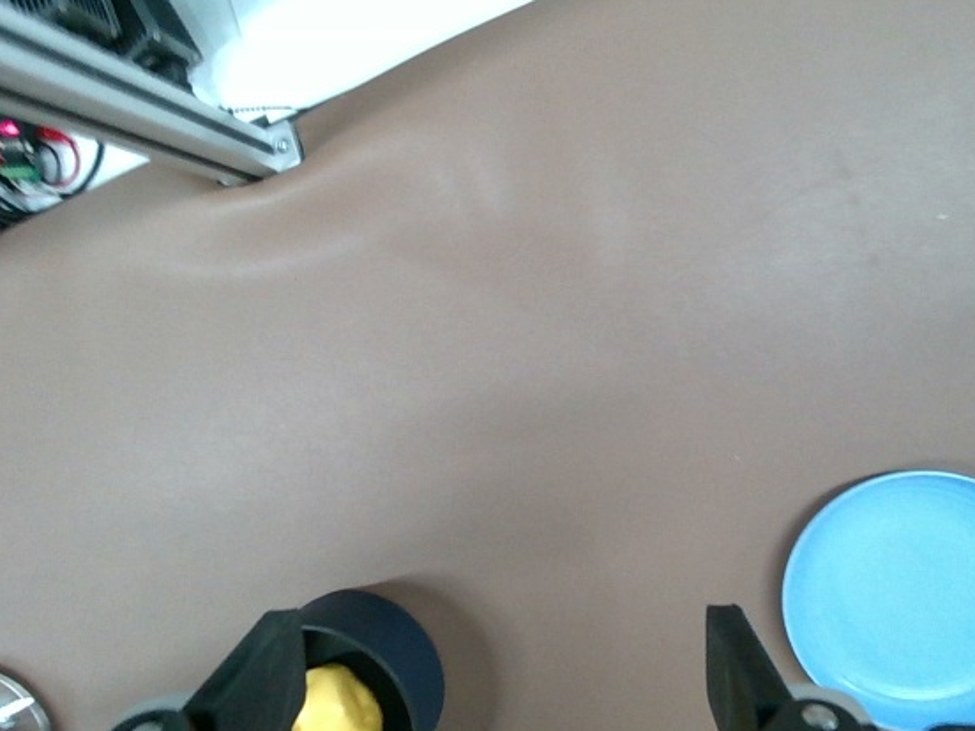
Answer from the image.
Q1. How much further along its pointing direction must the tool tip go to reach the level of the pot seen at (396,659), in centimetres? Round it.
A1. ~34 centimetres.

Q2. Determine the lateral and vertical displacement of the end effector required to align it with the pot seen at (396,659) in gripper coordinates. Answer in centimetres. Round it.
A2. Left 10 centimetres / down 20 centimetres.

